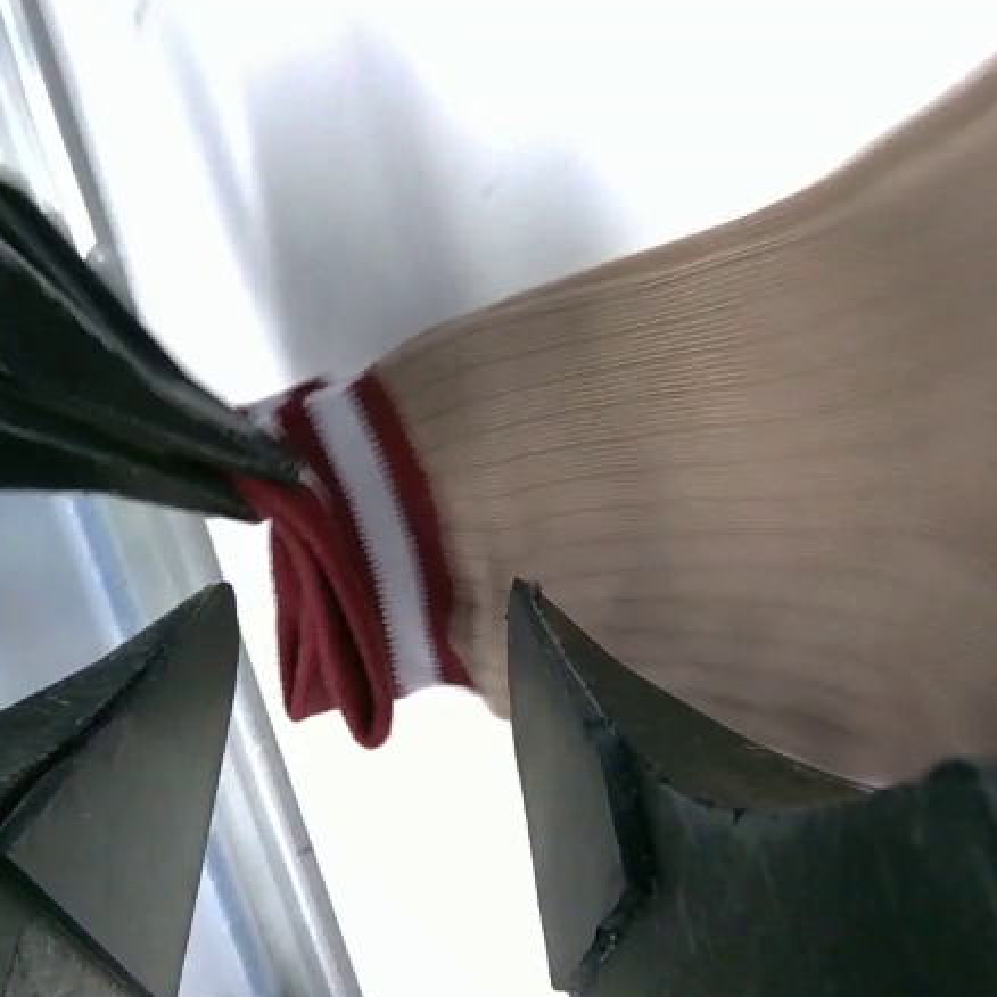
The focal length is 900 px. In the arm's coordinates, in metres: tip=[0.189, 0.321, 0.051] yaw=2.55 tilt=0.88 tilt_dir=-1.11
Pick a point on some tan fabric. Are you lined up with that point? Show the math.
Tan fabric: pixel (788, 447)
Spot straight below the gripper: (512, 529)
Gap right in the image ≈ 0.046 m
Gap up in the image ≈ 0.031 m
Image right, in the arm's axes = (cos(yaw), sin(yaw)) = (cos(2.55), sin(2.55)) = (-0.830, 0.558)
Image up, in the arm's axes = (-sin(yaw), cos(yaw)) = (-0.558, -0.830)
Move = gap right × image right + gap up × image up = 0.046 × (-0.830, 0.558) + 0.031 × (-0.558, -0.830) = (-0.055, 0.000) m
New position = tip + move = (0.189, 0.321) + (-0.055, 0.000) = (0.134, 0.321) m
Distance to move = √((-0.055)² + 0.000²) = 0.055 m
Lined up (within 0.02 m)? 0.055 ≥ 0.02, so no
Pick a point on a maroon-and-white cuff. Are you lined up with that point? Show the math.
Maroon-and-white cuff: pixel (360, 565)
Spot straight below the gripper: (512, 529)
Gap right in the image ≈ -0.023 m
Gap up in the image ≈ -0.011 m
Image right, in the arm's axes = (cos(yaw), sin(yaw)) = (cos(2.55), sin(2.55)) = (-0.830, 0.558)
Image up, in the arm's axes = (-sin(yaw), cos(yaw)) = (-0.558, -0.830)
Move = gap right × image right + gap up × image up = -0.023 × (-0.830, 0.558) + (-0.011) × (-0.558, -0.830) = (0.025, -0.004) m
New position = tip + move = (0.189, 0.321) + (0.025, -0.004) = (0.214, 0.317) m
Distance to move = √(0.025² + (-0.004)²) = 0.025 m
Lined up (within 0.02 m)? 0.025 ≥ 0.02, so no
